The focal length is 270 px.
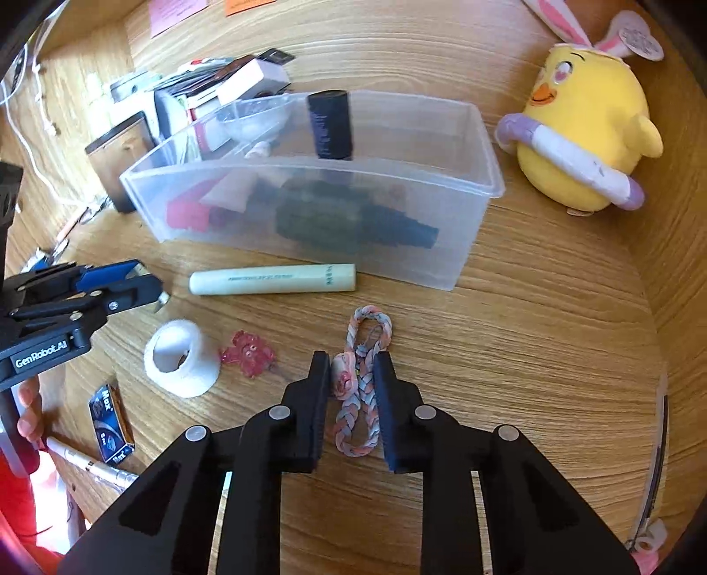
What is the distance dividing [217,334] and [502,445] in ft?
0.49

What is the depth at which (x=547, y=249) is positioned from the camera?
6.67 inches

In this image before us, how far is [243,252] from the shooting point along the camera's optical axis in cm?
18.8

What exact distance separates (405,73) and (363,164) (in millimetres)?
270

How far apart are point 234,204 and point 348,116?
88 mm

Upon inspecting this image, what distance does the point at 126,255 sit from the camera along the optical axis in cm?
20.7

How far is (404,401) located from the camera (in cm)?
8.5

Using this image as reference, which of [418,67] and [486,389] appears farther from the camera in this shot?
[418,67]

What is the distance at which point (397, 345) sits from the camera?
0.448 feet

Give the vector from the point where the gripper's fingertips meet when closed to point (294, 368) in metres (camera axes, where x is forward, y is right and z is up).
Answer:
(0.004, -0.028, -0.001)

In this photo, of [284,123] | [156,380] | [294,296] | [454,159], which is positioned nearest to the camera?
[156,380]

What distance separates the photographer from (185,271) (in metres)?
0.18

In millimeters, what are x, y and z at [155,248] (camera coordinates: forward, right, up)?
(205, -179, 41)

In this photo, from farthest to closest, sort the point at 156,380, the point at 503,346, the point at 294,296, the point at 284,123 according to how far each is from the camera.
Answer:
1. the point at 284,123
2. the point at 294,296
3. the point at 503,346
4. the point at 156,380

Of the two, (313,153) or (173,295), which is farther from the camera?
(313,153)

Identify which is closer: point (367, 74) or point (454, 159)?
point (454, 159)

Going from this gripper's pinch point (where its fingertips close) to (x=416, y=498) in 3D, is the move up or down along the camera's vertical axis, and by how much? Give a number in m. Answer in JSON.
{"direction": "down", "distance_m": 0.051}

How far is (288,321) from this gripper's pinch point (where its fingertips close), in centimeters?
4.6

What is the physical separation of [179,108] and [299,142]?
18.2 centimetres

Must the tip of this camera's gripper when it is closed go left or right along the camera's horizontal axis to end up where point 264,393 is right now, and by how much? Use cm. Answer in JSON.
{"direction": "left", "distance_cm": 4.3}

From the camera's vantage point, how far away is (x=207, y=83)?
0.783ft

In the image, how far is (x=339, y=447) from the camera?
0.10 metres

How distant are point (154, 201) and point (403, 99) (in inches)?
8.83

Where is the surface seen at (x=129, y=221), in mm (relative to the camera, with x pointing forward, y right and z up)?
(248, -271, 89)

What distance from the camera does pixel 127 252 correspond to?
20.9 centimetres

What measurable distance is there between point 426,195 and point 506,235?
11.5cm

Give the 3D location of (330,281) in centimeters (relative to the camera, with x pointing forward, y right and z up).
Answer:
(15.0, -1.0, 0.7)
